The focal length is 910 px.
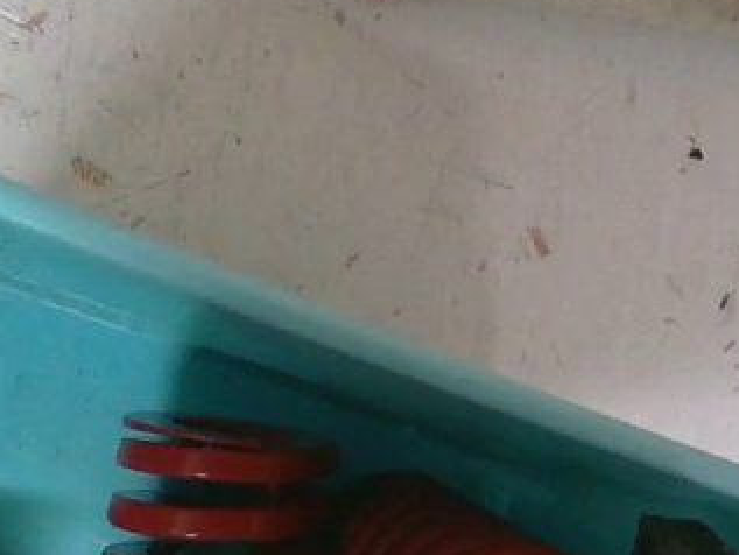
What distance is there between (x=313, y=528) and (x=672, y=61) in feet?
0.35

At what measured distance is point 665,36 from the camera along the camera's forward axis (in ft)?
0.54

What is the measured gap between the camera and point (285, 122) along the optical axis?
147 millimetres

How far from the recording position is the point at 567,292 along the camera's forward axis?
0.16 m

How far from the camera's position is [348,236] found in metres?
0.15

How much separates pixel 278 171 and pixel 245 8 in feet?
0.09

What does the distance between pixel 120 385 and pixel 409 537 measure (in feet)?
0.17

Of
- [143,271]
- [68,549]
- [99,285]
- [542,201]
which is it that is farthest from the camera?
[542,201]

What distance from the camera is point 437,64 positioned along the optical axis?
154mm

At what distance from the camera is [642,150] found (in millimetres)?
162

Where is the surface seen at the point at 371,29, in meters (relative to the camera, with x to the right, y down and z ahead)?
(0.001, -0.041, 0.151)

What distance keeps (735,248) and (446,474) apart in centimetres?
7.0

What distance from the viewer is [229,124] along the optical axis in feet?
0.47

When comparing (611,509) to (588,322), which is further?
(588,322)

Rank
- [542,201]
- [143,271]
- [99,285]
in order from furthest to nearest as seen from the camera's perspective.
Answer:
1. [542,201]
2. [99,285]
3. [143,271]

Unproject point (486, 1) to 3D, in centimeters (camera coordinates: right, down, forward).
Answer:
(1.9, -4.6, 14.8)

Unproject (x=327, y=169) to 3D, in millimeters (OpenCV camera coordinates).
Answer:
(-7, -18, 148)

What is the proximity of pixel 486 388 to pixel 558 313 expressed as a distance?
8.1 cm

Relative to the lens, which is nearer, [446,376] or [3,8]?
[446,376]

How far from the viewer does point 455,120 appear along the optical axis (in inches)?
6.07

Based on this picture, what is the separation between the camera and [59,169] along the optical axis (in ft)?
0.46
